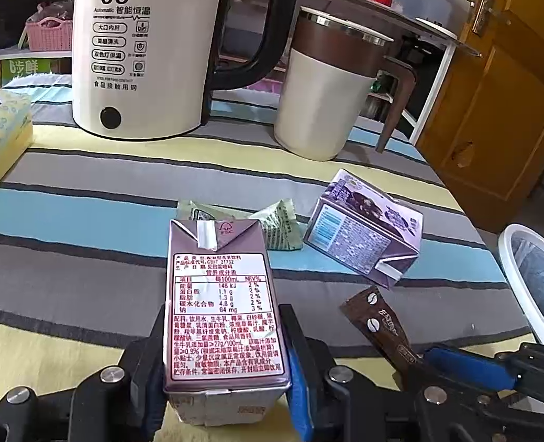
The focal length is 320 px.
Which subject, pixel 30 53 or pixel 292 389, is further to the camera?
pixel 30 53

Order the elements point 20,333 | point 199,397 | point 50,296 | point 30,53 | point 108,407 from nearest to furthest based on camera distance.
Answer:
1. point 108,407
2. point 199,397
3. point 20,333
4. point 50,296
5. point 30,53

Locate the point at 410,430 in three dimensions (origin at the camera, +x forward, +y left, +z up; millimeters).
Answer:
(66, -39, -54)

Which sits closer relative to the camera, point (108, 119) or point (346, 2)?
point (108, 119)

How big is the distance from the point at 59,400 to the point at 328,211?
16.7cm

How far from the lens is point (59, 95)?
0.295m

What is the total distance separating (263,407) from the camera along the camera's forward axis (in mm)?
97

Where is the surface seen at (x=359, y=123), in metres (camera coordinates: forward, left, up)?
(0.427, -0.126, 0.135)

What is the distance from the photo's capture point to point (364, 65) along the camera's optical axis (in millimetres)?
247

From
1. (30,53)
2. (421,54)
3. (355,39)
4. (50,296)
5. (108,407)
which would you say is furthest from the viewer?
(421,54)

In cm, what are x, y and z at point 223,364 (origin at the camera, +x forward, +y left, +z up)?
(8.5, 1.3, -4.1)

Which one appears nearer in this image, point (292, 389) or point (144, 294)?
point (292, 389)

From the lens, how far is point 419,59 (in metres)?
1.112

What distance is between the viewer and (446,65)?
821mm

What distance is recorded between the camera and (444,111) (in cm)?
106.2

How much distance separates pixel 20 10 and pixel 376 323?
49.33 inches

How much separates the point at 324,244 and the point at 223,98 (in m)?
0.257

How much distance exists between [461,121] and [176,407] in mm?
1351

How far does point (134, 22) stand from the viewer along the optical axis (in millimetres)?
193

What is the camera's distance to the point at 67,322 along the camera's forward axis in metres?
0.125

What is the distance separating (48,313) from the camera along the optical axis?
12.4cm

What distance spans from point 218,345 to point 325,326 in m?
0.094
